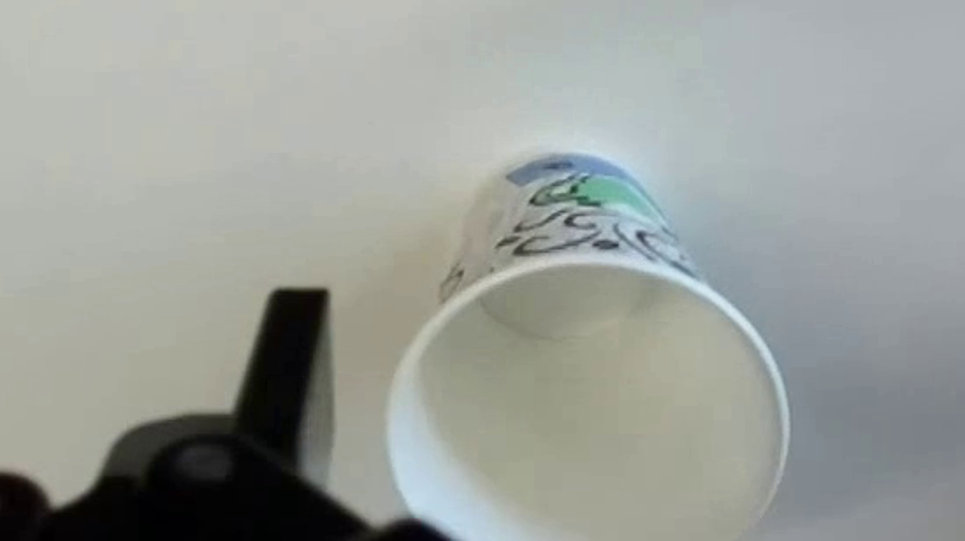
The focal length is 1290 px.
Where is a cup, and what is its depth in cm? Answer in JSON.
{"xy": [589, 403], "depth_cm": 35.9}
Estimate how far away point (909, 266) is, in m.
0.39
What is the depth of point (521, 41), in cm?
37.0
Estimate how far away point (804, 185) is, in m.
0.38
